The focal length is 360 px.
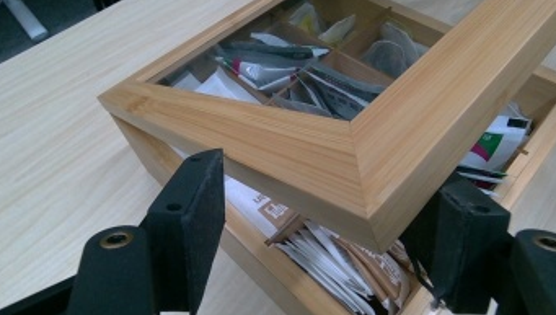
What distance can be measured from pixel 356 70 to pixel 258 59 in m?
0.071

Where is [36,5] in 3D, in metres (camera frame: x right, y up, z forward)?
(-1.118, 0.703, 1.645)

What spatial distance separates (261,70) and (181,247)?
199 mm

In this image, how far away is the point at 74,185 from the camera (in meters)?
0.300

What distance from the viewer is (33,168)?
12.35 inches

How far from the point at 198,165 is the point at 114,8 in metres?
0.455

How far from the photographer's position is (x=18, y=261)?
0.264m

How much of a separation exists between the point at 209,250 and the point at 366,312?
0.355 ft

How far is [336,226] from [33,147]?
0.340 metres

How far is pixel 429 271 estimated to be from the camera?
8.4cm

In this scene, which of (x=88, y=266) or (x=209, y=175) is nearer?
(x=88, y=266)

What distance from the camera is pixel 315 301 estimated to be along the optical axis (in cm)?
16.1

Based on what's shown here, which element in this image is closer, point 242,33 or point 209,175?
point 209,175

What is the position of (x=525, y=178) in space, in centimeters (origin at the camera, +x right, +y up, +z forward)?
(13.5, -1.2, 19.0)

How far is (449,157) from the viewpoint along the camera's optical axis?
0.089m

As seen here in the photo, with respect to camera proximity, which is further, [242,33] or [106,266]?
[242,33]

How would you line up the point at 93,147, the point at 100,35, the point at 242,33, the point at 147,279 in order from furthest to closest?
the point at 100,35
the point at 93,147
the point at 242,33
the point at 147,279

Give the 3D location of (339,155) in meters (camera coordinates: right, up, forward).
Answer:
(0.017, 0.000, 0.095)

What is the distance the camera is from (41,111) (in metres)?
0.356

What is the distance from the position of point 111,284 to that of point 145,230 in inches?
0.62

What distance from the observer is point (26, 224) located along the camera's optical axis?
282 millimetres

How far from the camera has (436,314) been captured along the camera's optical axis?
15.6 centimetres

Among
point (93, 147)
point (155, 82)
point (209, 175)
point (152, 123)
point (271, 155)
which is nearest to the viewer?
point (209, 175)
